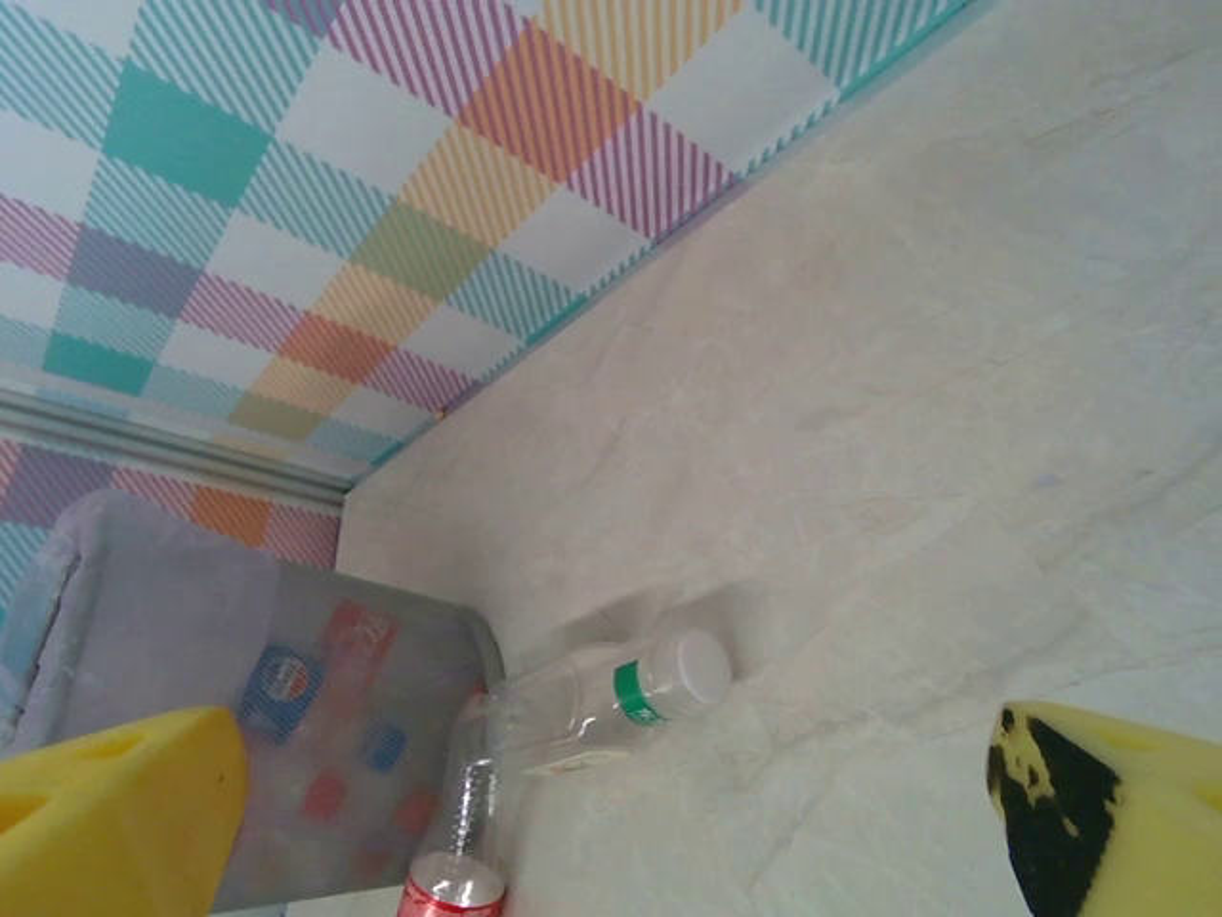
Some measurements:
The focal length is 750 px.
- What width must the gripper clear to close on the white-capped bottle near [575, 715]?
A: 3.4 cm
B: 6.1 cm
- B: 6.1 cm
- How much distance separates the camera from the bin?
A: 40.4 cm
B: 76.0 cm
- A: 40.4 cm
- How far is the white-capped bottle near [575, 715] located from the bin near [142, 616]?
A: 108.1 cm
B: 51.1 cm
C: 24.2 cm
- C: 24.2 cm
